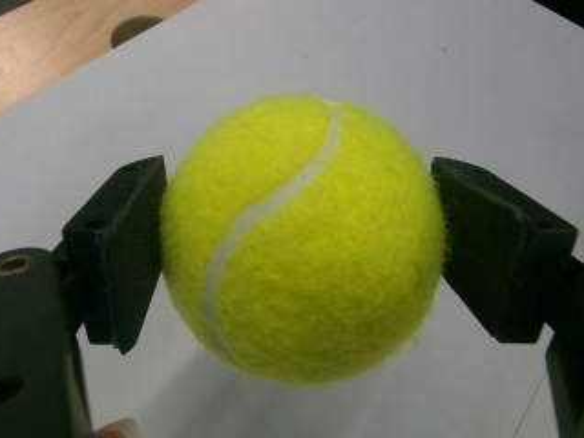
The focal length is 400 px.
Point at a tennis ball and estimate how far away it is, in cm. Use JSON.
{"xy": [302, 221], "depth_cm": 7.7}
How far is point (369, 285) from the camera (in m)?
0.078
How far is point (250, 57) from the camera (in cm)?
26.0
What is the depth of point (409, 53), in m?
0.277
